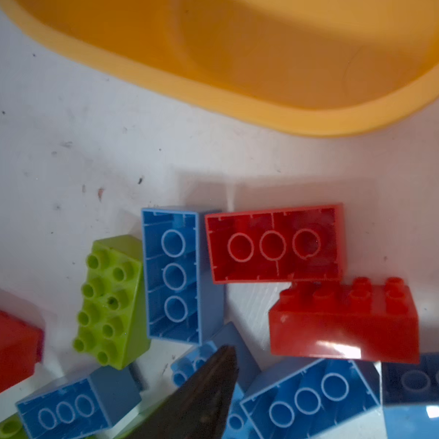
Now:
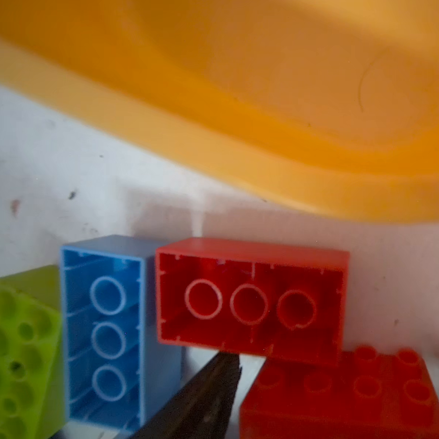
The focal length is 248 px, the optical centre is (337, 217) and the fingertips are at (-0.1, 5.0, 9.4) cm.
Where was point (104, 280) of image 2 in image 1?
[171, 232]
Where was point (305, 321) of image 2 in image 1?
[313, 252]
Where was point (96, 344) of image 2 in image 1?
[166, 280]
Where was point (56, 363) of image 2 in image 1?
[138, 297]
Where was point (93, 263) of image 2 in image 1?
[162, 223]
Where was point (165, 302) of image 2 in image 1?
[214, 252]
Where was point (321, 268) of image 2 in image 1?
[319, 208]
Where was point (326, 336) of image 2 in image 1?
[330, 262]
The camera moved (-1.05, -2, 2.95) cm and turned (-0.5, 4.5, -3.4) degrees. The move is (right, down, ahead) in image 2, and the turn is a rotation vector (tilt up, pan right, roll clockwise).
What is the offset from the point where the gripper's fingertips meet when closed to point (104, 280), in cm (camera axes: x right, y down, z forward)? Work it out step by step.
In image 1: (171, 232)
Lens distortion: small
Corrected for the turn = (171, 232) rotated by (0.5, -4.5, 3.4) degrees = (141, 220)
Shift in y = 220 - 280 = -60 px
Pixels from centre = 220 - 217 = 3 px
Depth = (focal length * move down - pixels from centre * move ahead) / shift = (248 * (-2) - 3 * 2.95) / (-60) = (-496 - 8.85) / (-60) = -504.85 / (-60) = 8.4 cm
Right of the camera = (x - centre x) * depth / focal length = (104 - 337) * 8.4 / 248 = -7.9 cm
Down from the camera = (y - centre y) * depth / focal length = (280 - 217) * 8.4 / 248 = 2.1 cm
From the fingertips = (right, down, depth) - fingertips = (-7.9, 2.1, 8.4) - (-0.1, 5.0, 9.4) = (-7.8, -2.9, -1.0) cm
Between the fingers? no
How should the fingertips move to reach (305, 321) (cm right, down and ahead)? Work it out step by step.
In image 1: (313, 252)
Lens distortion: small
Corrected for the turn = (313, 252) rotated by (0.5, -4.5, 3.4) degrees = (291, 248)
Shift in y = 248 - 321 = -73 px
Pixels from centre = 248 - 217 = 31 px
Depth = (focal length * move down - pixels from centre * move ahead) / shift = (248 * (-2) - 31 * 2.95) / (-73) = (-496 - 91.45) / (-73) = -587.45 / (-73) = 8.0 cm
Right of the camera: about -1.0 cm
Down from the camera: about 3.2 cm
From the fingertips = (right, down, depth) - fingertips = (-1.0, 3.2, 8.0) - (-0.1, 5.0, 9.4) = (-0.9, -1.8, -1.4) cm
Between the fingers? no
